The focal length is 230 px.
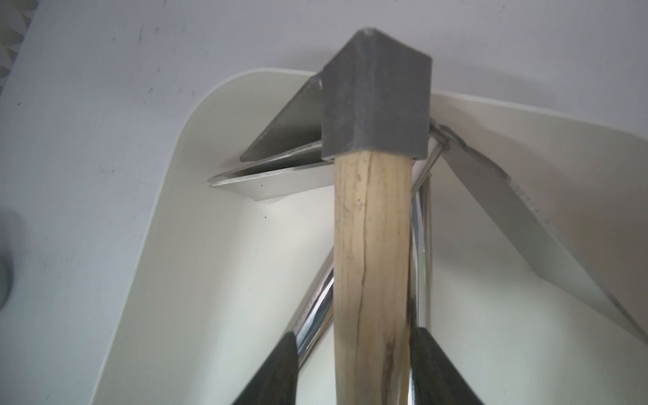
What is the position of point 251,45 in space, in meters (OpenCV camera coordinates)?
(-0.083, -0.156, 0.231)

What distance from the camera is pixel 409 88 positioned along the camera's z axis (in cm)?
7.4

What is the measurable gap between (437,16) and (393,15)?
37mm

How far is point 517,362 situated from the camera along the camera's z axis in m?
0.15

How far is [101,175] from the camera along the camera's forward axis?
0.25 meters

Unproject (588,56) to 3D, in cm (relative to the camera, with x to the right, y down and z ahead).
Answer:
(19.3, -10.7, 17.0)

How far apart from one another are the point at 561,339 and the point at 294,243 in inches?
7.53

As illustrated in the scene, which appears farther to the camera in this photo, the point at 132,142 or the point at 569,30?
the point at 132,142

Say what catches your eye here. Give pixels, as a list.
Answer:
- hoe (371, 245)

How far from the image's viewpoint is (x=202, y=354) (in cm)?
18.9

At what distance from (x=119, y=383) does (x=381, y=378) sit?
16.8 cm

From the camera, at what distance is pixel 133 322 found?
0.14 meters

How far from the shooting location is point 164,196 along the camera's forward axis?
0.14 metres

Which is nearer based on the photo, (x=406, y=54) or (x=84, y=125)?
(x=406, y=54)

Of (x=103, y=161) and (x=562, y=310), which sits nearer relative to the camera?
(x=562, y=310)

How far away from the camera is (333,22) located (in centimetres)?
21.6

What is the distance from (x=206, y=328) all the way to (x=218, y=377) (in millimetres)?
39

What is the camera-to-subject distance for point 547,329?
0.15 m
